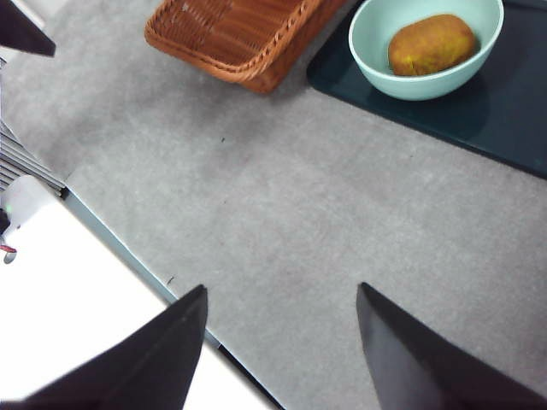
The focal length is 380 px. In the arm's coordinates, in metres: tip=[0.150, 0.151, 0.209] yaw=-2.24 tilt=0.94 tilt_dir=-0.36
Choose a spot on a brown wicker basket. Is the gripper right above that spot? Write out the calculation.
Brown wicker basket: pixel (245, 42)
Where the gripper would land: (379, 365)
Offset right in the picture ≈ -0.110 m
Offset up in the picture ≈ 0.360 m
Picture right, in the arm's axes = (cos(yaw), sin(yaw)) = (cos(-2.24), sin(-2.24)) = (-0.620, -0.784)
Picture up, in the arm's axes = (-sin(yaw), cos(yaw)) = (0.784, -0.620)
Move = offset right * picture right + offset up * picture up = -0.110 * (-0.620, -0.784) + 0.360 * (0.784, -0.620) = (0.350, -0.137) m
Goal = tip + move = (0.150, 0.151) + (0.350, -0.137) = (0.500, 0.014) m
Length of the move = sqrt(0.350^2 + (-0.137)^2) = 0.376 m
Lined up (within 0.02 m)? 0.376 >= 0.02, so no
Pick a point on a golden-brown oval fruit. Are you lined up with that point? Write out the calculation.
Golden-brown oval fruit: pixel (430, 46)
Where the gripper would land: (379, 365)
Offset right in the picture ≈ 0.079 m
Offset up in the picture ≈ 0.234 m
Picture right, in the arm's axes = (cos(yaw), sin(yaw)) = (cos(-2.24), sin(-2.24)) = (-0.620, -0.784)
Picture up, in the arm's axes = (-sin(yaw), cos(yaw)) = (0.784, -0.620)
Move = offset right * picture right + offset up * picture up = 0.079 * (-0.620, -0.784) + 0.234 * (0.784, -0.620) = (0.134, -0.207) m
Goal = tip + move = (0.150, 0.151) + (0.134, -0.207) = (0.284, -0.056) m
Length of the move = sqrt(0.134^2 + (-0.207)^2) = 0.247 m
Lined up (within 0.02 m)? 0.247 >= 0.02, so no
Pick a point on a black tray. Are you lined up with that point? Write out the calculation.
Black tray: pixel (494, 115)
Where the gripper would land: (379, 365)
Offset right in the picture ≈ 0.118 m
Offset up in the picture ≈ 0.189 m
Picture right, in the arm's axes = (cos(yaw), sin(yaw)) = (cos(-2.24), sin(-2.24)) = (-0.620, -0.784)
Picture up, in the arm's axes = (-sin(yaw), cos(yaw)) = (0.784, -0.620)
Move = offset right * picture right + offset up * picture up = 0.118 * (-0.620, -0.784) + 0.189 * (0.784, -0.620) = (0.075, -0.210) m
Goal = tip + move = (0.150, 0.151) + (0.075, -0.210) = (0.225, -0.059) m
Length of the move = sqrt(0.075^2 + (-0.210)^2) = 0.223 m
Lined up (within 0.02 m)? 0.223 >= 0.02, so no
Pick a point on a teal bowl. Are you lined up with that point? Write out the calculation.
Teal bowl: pixel (379, 19)
Where the gripper would land: (379, 365)
Offset right in the picture ≈ 0.043 m
Offset up in the picture ≈ 0.291 m
Picture right, in the arm's axes = (cos(yaw), sin(yaw)) = (cos(-2.24), sin(-2.24)) = (-0.620, -0.784)
Picture up, in the arm's axes = (-sin(yaw), cos(yaw)) = (0.784, -0.620)
Move = offset right * picture right + offset up * picture up = 0.043 * (-0.620, -0.784) + 0.291 * (0.784, -0.620) = (0.201, -0.214) m
Goal = tip + move = (0.150, 0.151) + (0.201, -0.214) = (0.351, -0.063) m
Length of the move = sqrt(0.201^2 + (-0.214)^2) = 0.294 m
Lined up (within 0.02 m)? 0.294 >= 0.02, so no
